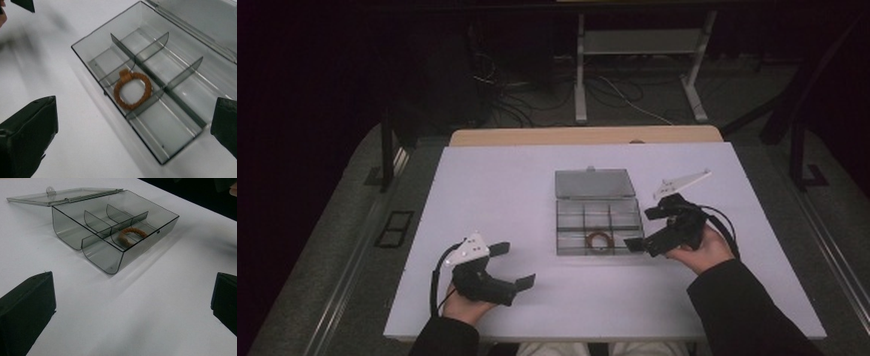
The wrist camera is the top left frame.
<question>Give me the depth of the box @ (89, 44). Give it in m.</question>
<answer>~0.235 m</answer>
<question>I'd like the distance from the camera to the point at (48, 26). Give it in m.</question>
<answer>~0.327 m</answer>
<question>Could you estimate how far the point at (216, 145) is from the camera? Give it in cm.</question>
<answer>~17.0 cm</answer>
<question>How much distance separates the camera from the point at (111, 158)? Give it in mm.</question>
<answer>~186 mm</answer>
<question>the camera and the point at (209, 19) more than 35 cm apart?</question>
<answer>no</answer>
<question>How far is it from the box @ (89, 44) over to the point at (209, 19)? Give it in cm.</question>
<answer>~18.5 cm</answer>
